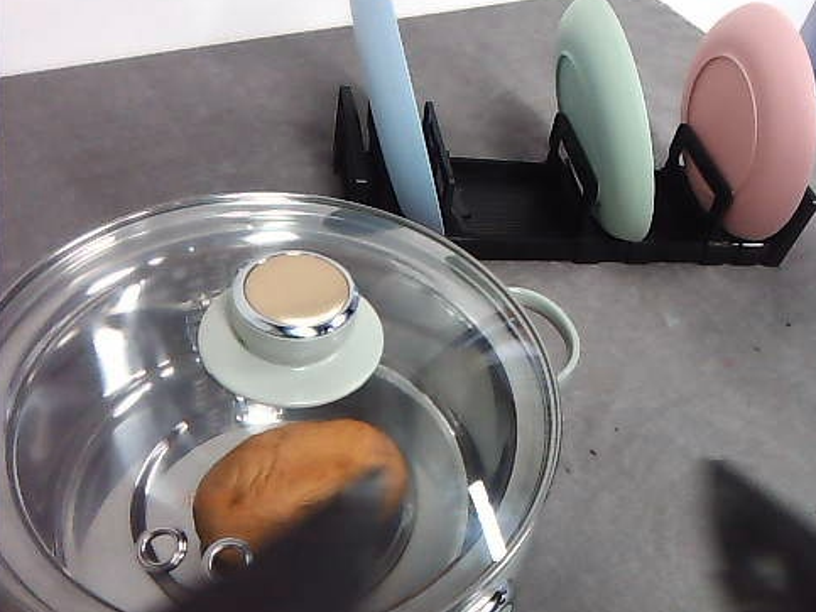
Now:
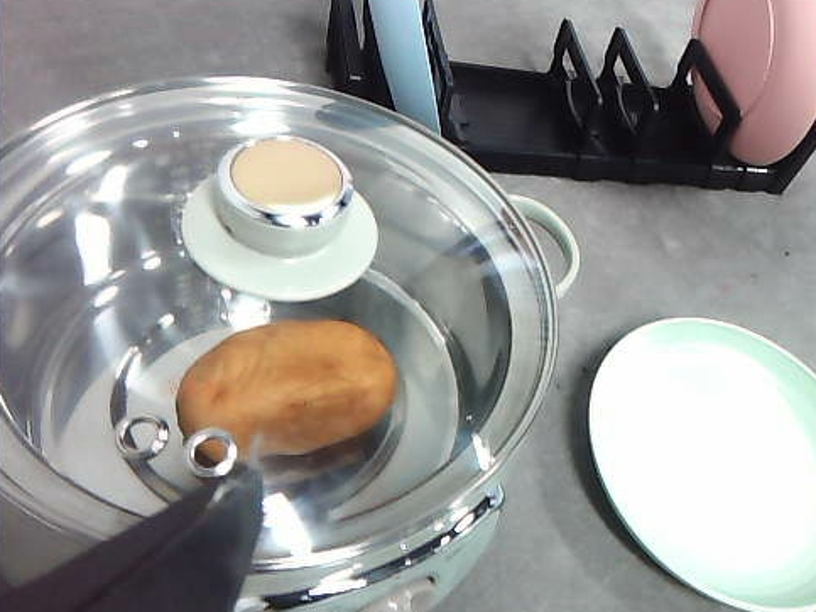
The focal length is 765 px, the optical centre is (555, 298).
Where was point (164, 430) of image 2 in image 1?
[183, 541]
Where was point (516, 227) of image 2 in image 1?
[515, 318]
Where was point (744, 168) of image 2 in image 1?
[740, 243]
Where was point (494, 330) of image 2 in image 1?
[500, 419]
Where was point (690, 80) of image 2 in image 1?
[682, 162]
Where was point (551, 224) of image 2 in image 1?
[550, 311]
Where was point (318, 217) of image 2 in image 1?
[327, 326]
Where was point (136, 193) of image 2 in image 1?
[152, 303]
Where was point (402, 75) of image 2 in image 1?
[405, 175]
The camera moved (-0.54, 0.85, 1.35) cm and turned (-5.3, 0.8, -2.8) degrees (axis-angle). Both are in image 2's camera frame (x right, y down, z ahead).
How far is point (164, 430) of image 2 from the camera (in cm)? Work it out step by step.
Same point in image 1: (183, 541)
Lens distortion: small
Without the rotation = (183, 541) rotated by (5.3, -0.8, 2.8) degrees = (169, 448)
Disparity in y = 448 - 430 = 18 px
Pixels from centre = 448 - 298 = 150 px
Depth = (focal length * move down - pixels from centre * move ahead) / disparity = (765 * 0.85 - 150 * 1.35) / 18 = (650.25 - 202.5) / 18 = 447.75 / 18 = 24.9 cm
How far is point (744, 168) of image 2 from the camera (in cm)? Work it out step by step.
Same point in image 1: (740, 243)
Lens distortion: small
Without the rotation = (740, 243) rotated by (5.3, -0.8, 2.8) degrees = (735, 180)
Disparity in y = 180 - 168 = 12 px
Pixels from centre = 180 - 298 = -118 px
Depth = (focal length * move down - pixels from centre * move ahead) / disparity = (765 * 0.85 - (-118) * 1.35) / 12 = (650.25 - (-159.3)) / 12 = 809.55 / 12 = 67.5 cm
